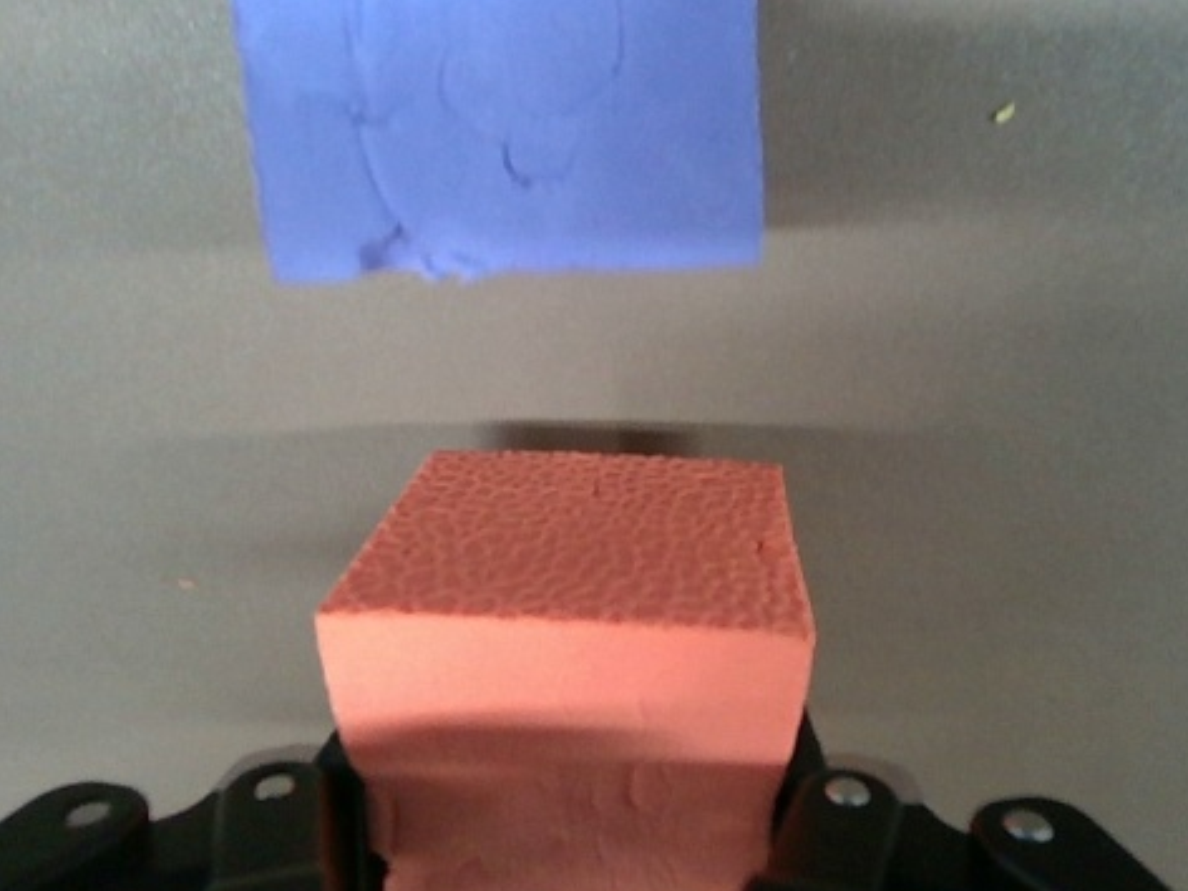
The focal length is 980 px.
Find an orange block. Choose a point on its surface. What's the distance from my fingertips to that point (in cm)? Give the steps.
Where the fingertips would meet: pixel (588, 739), depth: about 16.4 cm
Orange block: pixel (567, 638), depth: about 11.3 cm
Forward = object depth - fingertip depth = 11.3 - 16.4 = -5.1 cm
Right of the fingertips: about 0.1 cm
Down from the fingertips: about -3.1 cm
Distance = sqrt(forward^2 + right^2 + down^2) = sqrt((-5.1)^2 + 0.1^2 + (-3.1)^2) = 6.0 cm
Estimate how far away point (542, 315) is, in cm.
18.2
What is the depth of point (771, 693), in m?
0.115
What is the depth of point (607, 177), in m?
0.115
